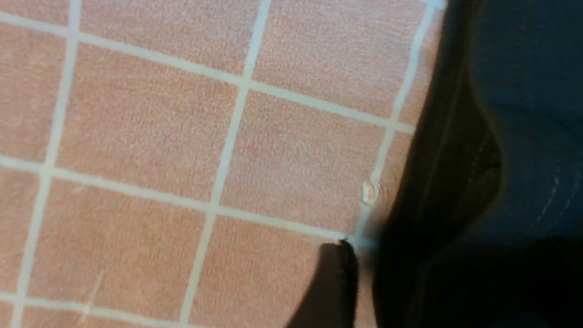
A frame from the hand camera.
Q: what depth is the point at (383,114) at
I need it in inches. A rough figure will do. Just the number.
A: 5
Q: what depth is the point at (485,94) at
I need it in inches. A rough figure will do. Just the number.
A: 5
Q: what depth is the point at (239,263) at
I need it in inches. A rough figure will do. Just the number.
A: 5
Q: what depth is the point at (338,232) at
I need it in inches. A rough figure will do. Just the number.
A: 5
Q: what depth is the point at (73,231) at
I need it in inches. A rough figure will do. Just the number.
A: 5
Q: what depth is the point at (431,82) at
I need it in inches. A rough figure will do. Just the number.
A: 5
